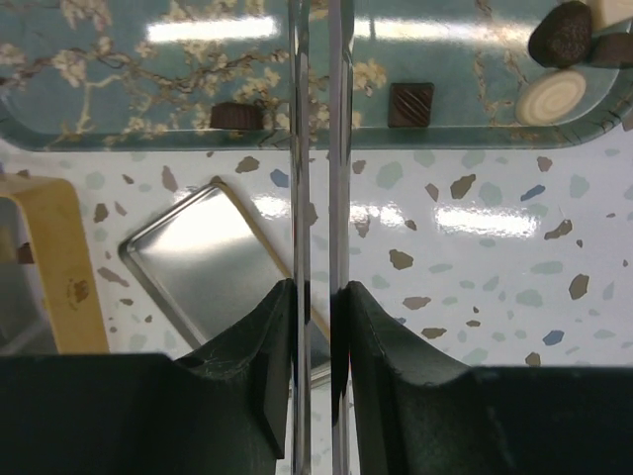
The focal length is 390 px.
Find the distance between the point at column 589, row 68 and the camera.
221 mm

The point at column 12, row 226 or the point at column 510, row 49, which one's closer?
the point at column 510, row 49

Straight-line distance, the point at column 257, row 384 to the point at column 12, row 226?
383 mm

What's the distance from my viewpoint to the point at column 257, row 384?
66 mm

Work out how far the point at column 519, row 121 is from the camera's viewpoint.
236 mm

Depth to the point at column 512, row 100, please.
235 mm

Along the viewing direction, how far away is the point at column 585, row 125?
227 mm

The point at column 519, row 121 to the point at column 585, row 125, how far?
36 mm

